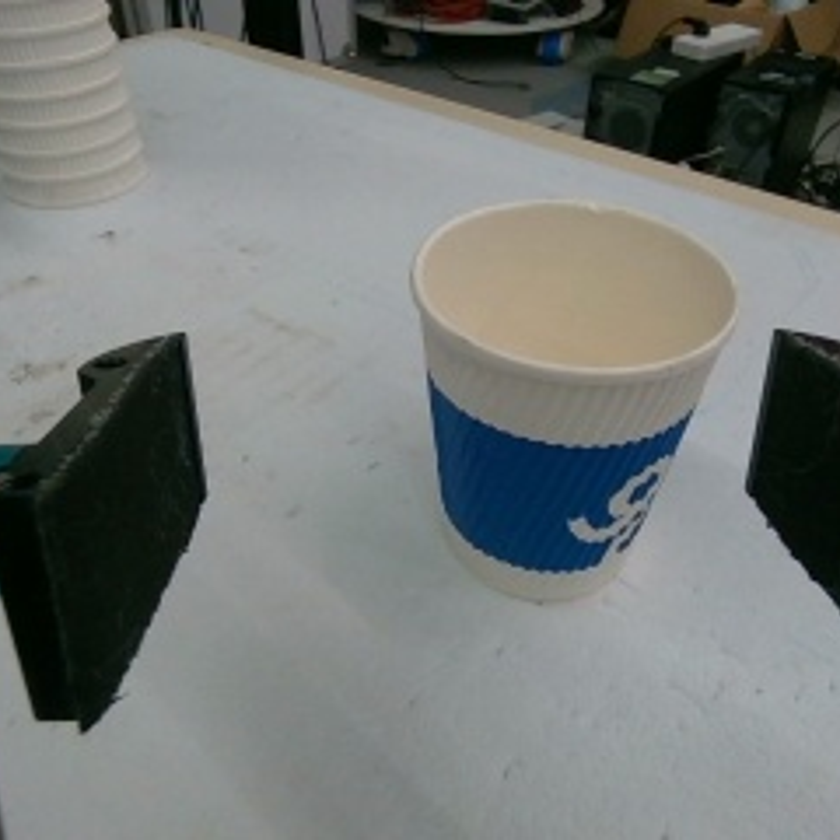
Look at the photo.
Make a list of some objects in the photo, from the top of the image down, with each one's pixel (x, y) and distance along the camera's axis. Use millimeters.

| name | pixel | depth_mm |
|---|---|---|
| white power adapter | [726, 40] | 1581 |
| black speaker box | [659, 106] | 1455 |
| black speaker box | [768, 110] | 1493 |
| blue and white paper cup | [572, 348] | 222 |

